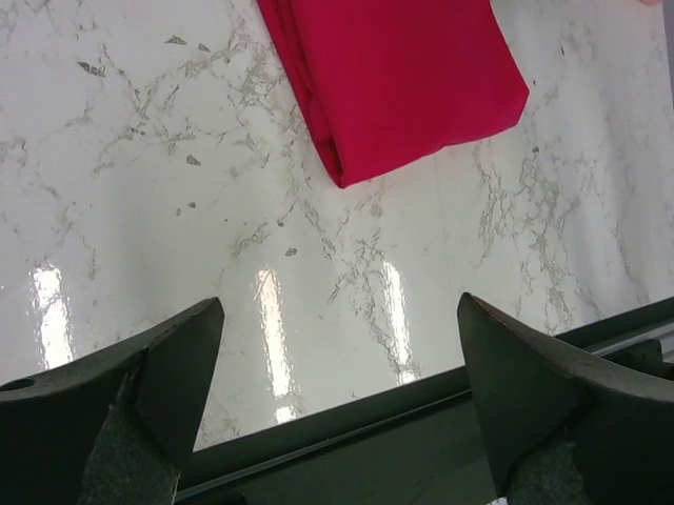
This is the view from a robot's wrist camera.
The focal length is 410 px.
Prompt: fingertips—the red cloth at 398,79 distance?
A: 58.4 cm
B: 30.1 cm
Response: B: 30.1 cm

